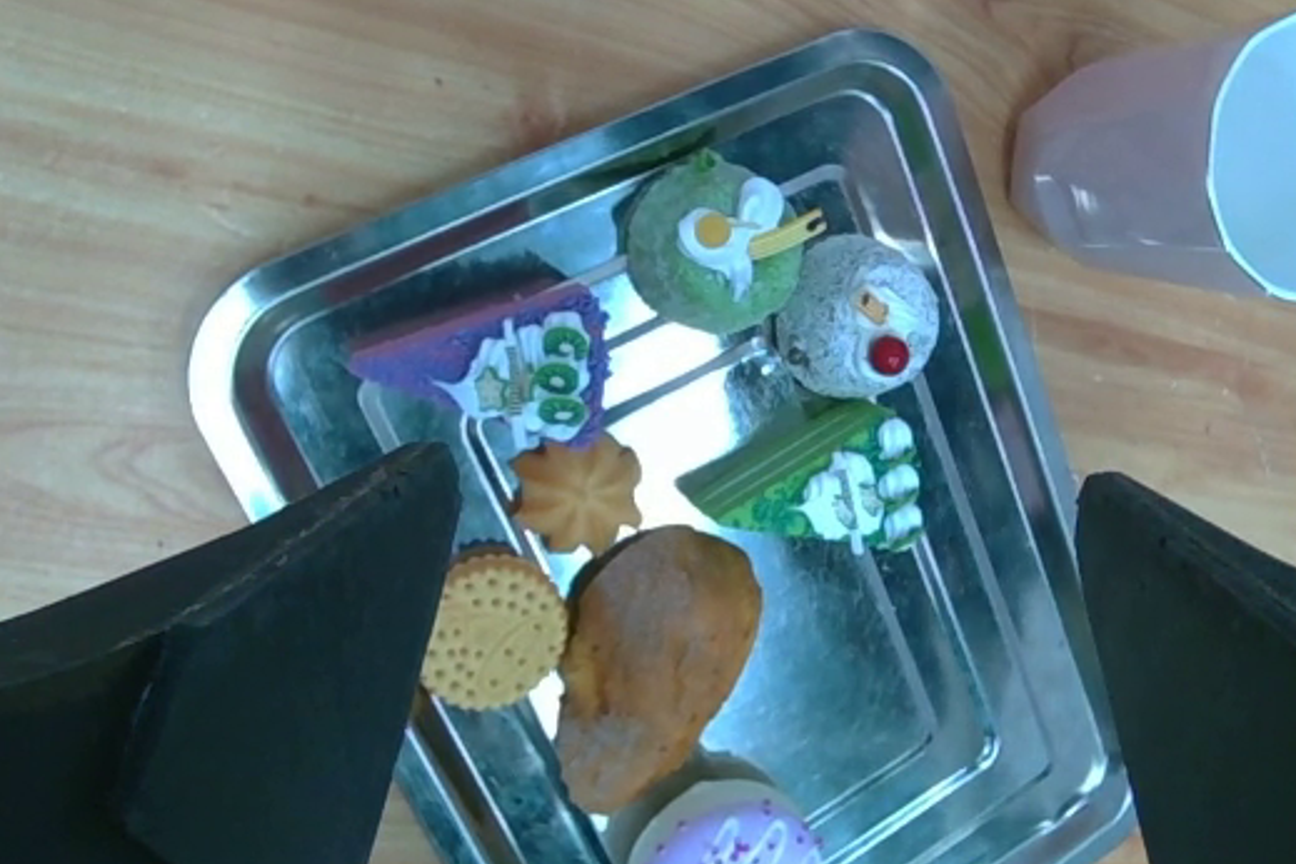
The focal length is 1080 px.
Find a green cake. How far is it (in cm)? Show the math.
Pixel: (817, 485)
Endpoints: (682, 476), (920, 476)
Size in the image = 920 - 682 = 238 px
Real size ~ 7.9 cm
Distance from the camera = focal length * real size / size in the image = 1080 * 7.9 / 238 = 35.8 cm
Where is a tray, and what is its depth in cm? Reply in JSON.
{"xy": [915, 710], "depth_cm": 41.2}
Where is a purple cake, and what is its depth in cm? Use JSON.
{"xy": [503, 363], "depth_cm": 29.8}
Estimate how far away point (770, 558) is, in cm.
38.0
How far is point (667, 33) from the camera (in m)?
0.345
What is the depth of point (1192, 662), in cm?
10.8
